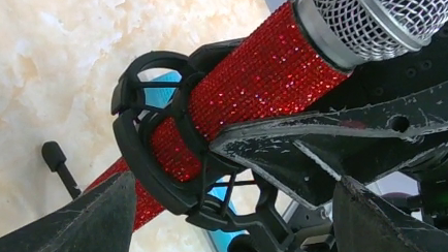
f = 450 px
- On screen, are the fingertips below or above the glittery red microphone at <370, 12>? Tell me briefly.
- The fingertips appear below the glittery red microphone at <370, 12> in the image.
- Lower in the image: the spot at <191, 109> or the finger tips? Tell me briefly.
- The finger tips are lower in the image.
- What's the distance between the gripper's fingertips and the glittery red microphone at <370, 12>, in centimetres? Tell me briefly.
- The glittery red microphone at <370, 12> is located 7.5 cm from the end effector's fingertips.
